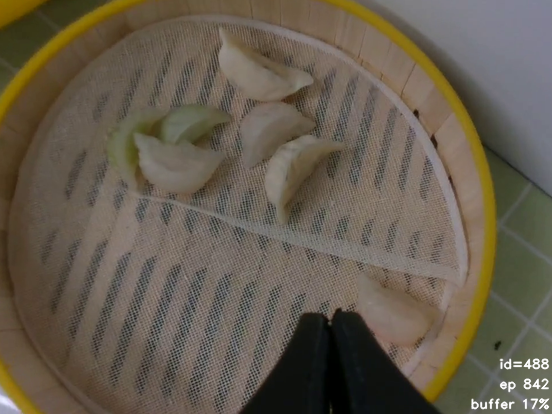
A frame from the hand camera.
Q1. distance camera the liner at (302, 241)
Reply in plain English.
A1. In camera coordinates, the liner at (302, 241) has a depth of 28.4 centimeters.

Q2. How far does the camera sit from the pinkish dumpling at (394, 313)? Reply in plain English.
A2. The pinkish dumpling at (394, 313) is at a depth of 26.8 centimeters.

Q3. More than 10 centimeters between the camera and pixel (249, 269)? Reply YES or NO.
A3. YES

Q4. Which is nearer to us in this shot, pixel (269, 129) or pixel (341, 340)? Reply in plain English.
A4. Of pixel (269, 129) and pixel (341, 340), nearest the camera position is pixel (341, 340).

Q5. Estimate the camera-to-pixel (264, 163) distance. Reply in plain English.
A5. Pixel (264, 163) lies at roughly 29.6 centimeters from the camera.

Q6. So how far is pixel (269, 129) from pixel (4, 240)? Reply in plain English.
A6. Measured in 3D, the distance from pixel (269, 129) to pixel (4, 240) is 14.3 centimeters.

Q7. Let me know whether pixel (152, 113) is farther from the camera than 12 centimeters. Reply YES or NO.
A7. YES

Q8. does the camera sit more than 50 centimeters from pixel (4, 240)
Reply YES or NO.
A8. NO

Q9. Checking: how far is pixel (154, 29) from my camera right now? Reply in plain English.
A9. The z-distance from the camera to pixel (154, 29) is 29.6 centimeters.

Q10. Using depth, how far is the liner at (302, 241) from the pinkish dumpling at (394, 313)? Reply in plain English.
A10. Taking depth into account, the liner at (302, 241) and the pinkish dumpling at (394, 313) are 6.2 centimeters apart.

